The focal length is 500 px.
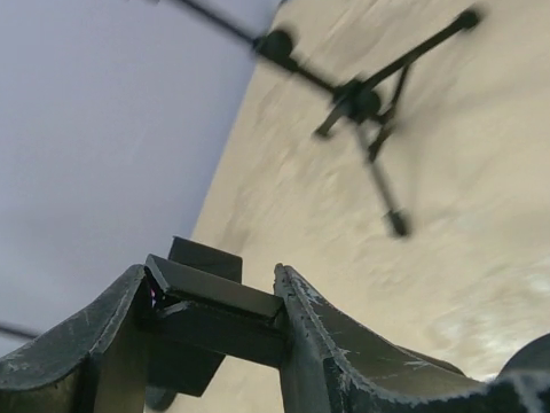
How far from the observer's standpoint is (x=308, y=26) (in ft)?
2.349

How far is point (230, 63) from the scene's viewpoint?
0.875m

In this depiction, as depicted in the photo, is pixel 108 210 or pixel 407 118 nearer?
pixel 407 118

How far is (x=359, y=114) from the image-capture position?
1.404ft

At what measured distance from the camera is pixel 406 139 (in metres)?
0.455

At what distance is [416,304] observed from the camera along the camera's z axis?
1.224 feet

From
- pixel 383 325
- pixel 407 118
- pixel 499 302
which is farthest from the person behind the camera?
pixel 407 118

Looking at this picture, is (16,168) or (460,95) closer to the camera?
(460,95)

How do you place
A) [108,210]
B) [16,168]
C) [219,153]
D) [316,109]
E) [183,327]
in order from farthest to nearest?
[219,153] > [108,210] > [16,168] > [316,109] > [183,327]

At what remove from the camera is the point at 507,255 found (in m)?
0.331

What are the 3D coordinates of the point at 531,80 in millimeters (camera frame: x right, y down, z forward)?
(177, -88, 370)

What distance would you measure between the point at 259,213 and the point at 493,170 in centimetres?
31.1

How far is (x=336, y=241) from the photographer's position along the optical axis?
0.477m

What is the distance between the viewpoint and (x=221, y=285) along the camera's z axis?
13.1 cm

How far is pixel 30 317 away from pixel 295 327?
0.733 meters

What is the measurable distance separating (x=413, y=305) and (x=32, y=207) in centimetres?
58.7

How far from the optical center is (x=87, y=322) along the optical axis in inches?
3.77

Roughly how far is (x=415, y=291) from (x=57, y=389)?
0.346 m

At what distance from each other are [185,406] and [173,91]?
499 millimetres

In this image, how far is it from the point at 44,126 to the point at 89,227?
17.0 centimetres

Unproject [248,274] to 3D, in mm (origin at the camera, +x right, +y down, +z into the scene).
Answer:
(-33, 80, 586)

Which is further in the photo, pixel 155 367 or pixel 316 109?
pixel 316 109

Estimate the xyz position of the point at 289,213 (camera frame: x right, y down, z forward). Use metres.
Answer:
(0.014, 0.008, 0.564)
